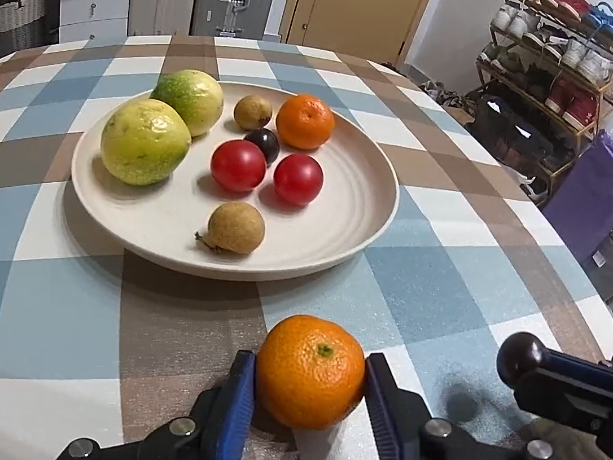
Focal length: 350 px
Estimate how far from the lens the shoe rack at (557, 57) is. 90.5 centimetres
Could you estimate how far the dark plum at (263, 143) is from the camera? 20.2 centimetres
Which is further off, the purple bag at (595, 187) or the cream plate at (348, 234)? the purple bag
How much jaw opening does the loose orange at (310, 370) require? 3.7 centimetres
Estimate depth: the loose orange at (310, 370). 10.6 centimetres
